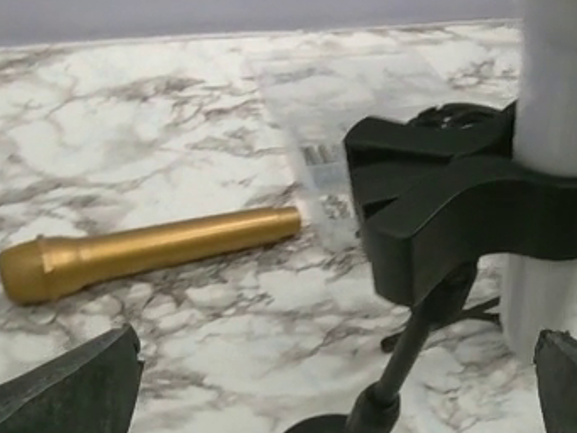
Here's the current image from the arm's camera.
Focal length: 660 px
1. Find the depth of point [66, 366]. Measure in inches.
4.8 in
2. Find the depth of point [114, 61]. Measure in inches.
28.4 in
3. Find the depth of point [537, 403]. Measure in inches.
19.7 in
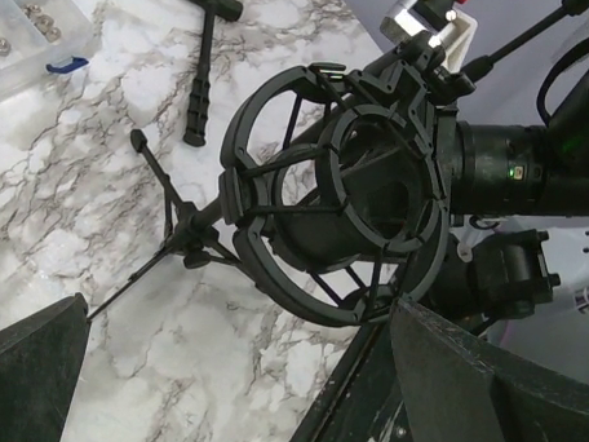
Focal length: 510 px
4. Find the depth of point [559, 275]. Measure in inches.
20.0 in
5. Find the depth of point [215, 397]. Measure in inches.
16.6 in
6. Find the depth of point [395, 318]. Measure in inches.
5.8 in
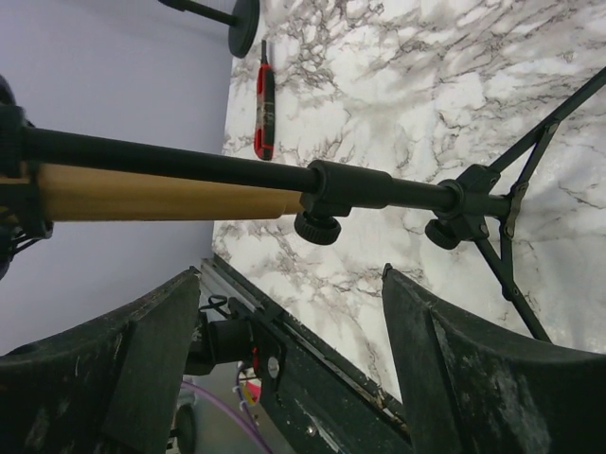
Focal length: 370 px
7. Find the depth of point [572, 143]. Measure in inches.
8.5 in
8. Find the depth of point [15, 173]. Measure in inches.
4.1 in
9. Find the depth of point [31, 23]. Measure in inches.
23.1 in
